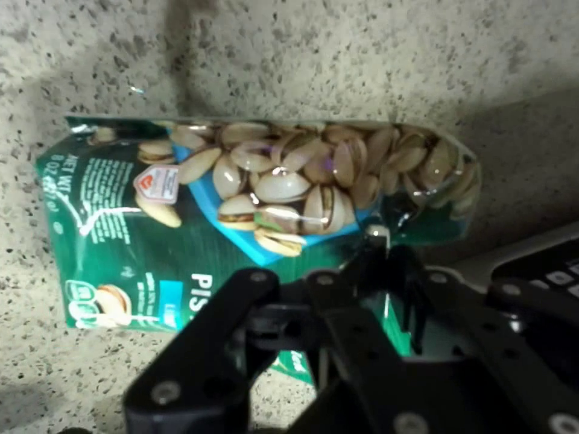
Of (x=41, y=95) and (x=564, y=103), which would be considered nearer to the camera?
(x=41, y=95)

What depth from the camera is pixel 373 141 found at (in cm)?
15.6

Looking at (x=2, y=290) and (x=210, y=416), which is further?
(x=2, y=290)

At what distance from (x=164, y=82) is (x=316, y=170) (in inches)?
4.47

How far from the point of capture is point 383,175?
15.7 cm

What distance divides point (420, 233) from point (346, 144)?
43 mm

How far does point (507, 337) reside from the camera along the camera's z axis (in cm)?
9.2

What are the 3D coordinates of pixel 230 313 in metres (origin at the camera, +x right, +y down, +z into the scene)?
(-0.014, 0.024, 0.109)

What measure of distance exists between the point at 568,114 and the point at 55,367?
370 millimetres

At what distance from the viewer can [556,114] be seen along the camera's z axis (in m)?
0.299

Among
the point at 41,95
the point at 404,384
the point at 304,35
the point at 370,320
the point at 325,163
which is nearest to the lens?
the point at 404,384

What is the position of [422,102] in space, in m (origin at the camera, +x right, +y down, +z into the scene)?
(0.081, -0.070, 0.267)

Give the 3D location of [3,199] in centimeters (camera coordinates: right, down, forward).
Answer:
(-14.1, -0.8, 22.3)

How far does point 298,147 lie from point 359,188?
0.085ft

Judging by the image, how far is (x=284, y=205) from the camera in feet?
0.503

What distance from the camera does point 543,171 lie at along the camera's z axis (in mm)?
315

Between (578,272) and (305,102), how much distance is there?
183mm

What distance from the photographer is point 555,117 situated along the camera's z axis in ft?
0.983

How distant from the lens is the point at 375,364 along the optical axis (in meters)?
0.085

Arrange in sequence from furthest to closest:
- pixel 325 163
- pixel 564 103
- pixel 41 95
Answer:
pixel 564 103
pixel 41 95
pixel 325 163

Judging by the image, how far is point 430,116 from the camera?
0.272 meters

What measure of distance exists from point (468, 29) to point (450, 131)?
0.060m
